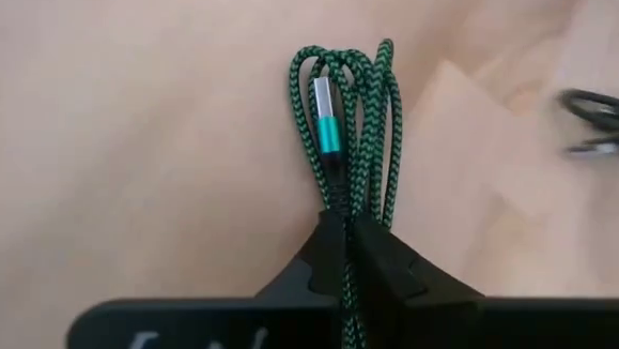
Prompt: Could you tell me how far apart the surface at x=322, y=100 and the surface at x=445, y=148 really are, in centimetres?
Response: The distance is about 5.4 centimetres.

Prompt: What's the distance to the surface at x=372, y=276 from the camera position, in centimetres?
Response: Estimated at 7.4 centimetres.

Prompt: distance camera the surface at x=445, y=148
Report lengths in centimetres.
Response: Roughly 13.1 centimetres.

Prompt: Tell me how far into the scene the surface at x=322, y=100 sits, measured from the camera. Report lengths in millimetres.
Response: Maybe 111 millimetres.

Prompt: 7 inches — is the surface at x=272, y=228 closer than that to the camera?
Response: Yes

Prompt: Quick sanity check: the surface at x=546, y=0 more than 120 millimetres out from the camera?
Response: Yes

